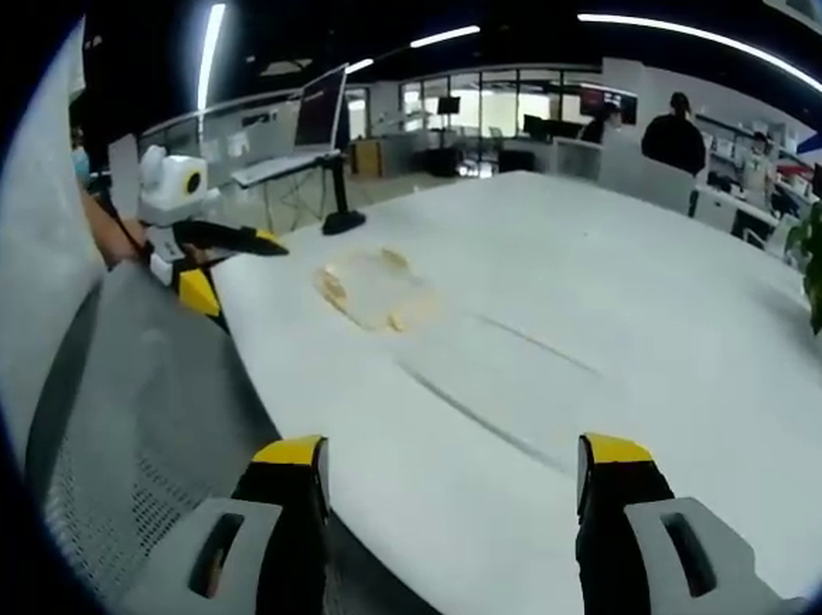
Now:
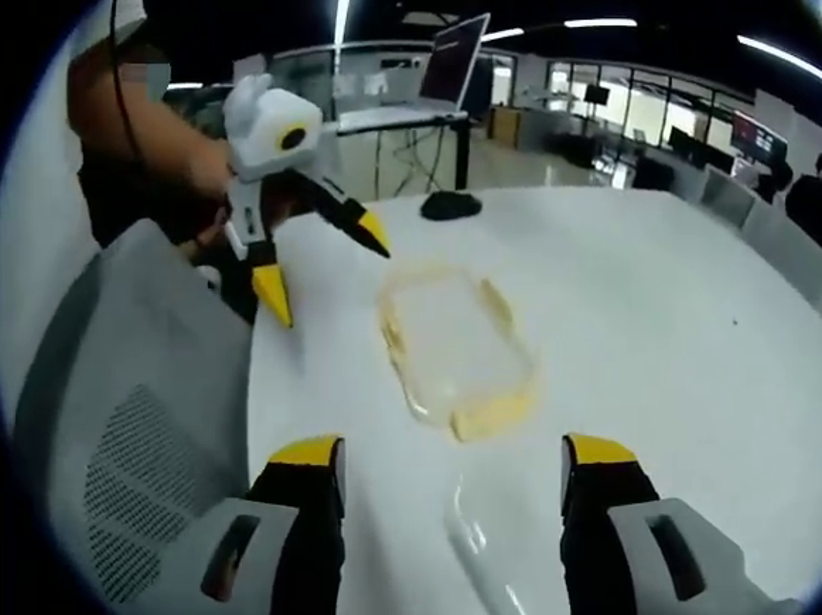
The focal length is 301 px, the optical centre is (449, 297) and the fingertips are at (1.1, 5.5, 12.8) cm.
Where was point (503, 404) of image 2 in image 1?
[417, 305]
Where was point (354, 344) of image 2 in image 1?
[307, 308]
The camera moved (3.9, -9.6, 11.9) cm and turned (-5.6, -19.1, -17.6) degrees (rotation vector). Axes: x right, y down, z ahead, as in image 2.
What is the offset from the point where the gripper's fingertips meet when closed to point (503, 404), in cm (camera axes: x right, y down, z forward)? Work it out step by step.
Same point in image 1: (417, 305)
Lens distortion: small
With the camera's turn undone = (417, 305) rotated by (5.6, 19.1, 17.6) degrees = (521, 281)
Disparity in y = 281 - 404 = -123 px
Pixels from centre = 281 - 297 = -16 px
Depth = (focal length * move down - pixels from centre * move ahead) / disparity = (301 * (-9.6) - (-16) * 11.9) / (-123) = (-2889.6 - (-190.4)) / (-123) = -2699.2 / (-123) = 21.9 cm
Right of the camera: about 4.1 cm
Down from the camera: about 8.3 cm
Offset = (right, down, depth) - fingertips = (4.1, 8.3, 21.9) - (1.1, 5.5, 12.8) = (3.0, 2.8, 9.1) cm
Between the fingers? no
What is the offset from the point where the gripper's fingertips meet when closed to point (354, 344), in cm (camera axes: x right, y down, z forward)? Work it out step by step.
Same point in image 1: (307, 308)
Lens distortion: small
With the camera's turn undone = (307, 308) rotated by (5.6, 19.1, 17.6) degrees = (422, 254)
Disparity in y = 254 - 344 = -90 px
Pixels from centre = 254 - 297 = -43 px
Depth = (focal length * move down - pixels from centre * move ahead) / disparity = (301 * (-9.6) - (-43) * 11.9) / (-90) = (-2889.6 - (-511.7)) / (-90) = -2377.9 / (-90) = 26.4 cm
Right of the camera: about -8.8 cm
Down from the camera: about 4.3 cm
Offset = (right, down, depth) - fingertips = (-8.8, 4.3, 26.4) - (1.1, 5.5, 12.8) = (-9.9, -1.2, 13.6) cm
Between the fingers? no
